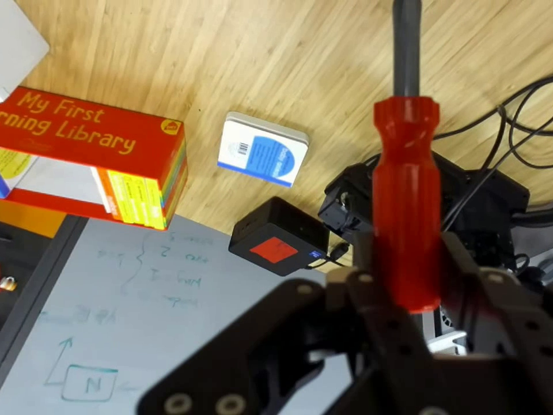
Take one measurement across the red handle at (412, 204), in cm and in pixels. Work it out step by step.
Real size ≈ 2.5 cm
Edges: (372, 204), (440, 204)
Apparent size = 440 - 372 = 68 px
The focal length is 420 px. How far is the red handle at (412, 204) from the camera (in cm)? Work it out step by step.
Depth = focal length · real size / apparent size = 420 · 2.5 / 68 = 15.4 cm
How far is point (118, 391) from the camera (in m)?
0.970
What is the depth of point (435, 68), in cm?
43.0
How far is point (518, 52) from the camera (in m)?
0.408
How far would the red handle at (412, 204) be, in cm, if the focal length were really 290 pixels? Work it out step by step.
Depth = focal length · real size / apparent size = 290 · 2.5 / 68 = 10.7 cm
